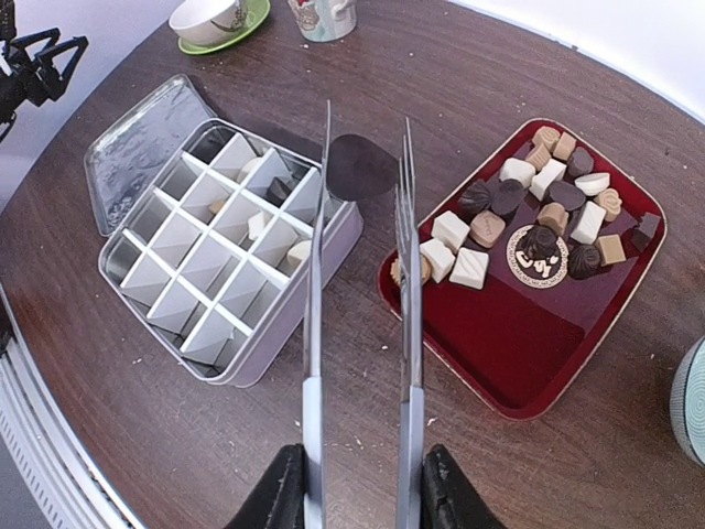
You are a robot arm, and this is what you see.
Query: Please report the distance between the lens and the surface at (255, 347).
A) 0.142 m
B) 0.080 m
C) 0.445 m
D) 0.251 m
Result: D
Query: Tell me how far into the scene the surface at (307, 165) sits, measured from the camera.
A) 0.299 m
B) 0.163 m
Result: A
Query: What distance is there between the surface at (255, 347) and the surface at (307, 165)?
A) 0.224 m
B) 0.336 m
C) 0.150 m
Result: C
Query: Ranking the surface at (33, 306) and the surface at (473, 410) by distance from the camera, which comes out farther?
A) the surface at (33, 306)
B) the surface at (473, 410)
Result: A
